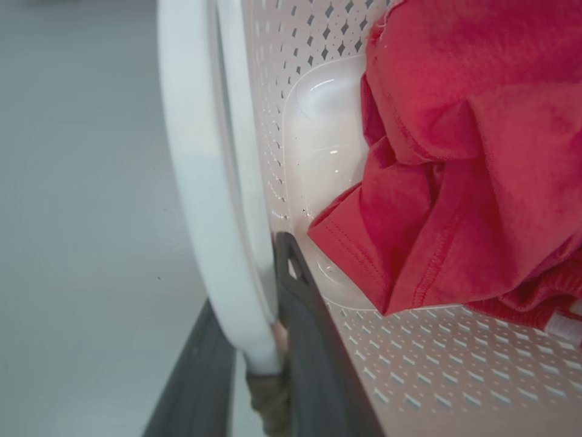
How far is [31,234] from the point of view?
0.657 feet

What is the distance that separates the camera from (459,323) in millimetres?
186

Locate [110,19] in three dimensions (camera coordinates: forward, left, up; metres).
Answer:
(0.213, 0.137, 0.152)

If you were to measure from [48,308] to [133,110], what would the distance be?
163 mm

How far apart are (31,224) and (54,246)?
2.5 cm

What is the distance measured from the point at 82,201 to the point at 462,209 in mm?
250

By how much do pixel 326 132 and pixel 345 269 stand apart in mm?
95

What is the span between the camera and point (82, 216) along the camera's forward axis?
0.675ft

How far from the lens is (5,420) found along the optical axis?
0.624 ft

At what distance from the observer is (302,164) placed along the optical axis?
20.6 centimetres

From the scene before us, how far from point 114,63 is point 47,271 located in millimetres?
165

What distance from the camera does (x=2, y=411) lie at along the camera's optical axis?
191 mm

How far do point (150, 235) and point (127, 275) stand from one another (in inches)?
1.37

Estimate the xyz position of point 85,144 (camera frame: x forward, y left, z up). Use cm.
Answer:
(20.8, 15.4, 5.6)

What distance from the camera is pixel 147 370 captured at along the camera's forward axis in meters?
0.206

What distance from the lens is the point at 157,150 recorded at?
211 mm

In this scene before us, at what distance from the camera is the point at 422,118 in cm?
17.0

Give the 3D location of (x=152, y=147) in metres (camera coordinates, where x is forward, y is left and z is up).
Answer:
(0.211, 0.102, 0.052)
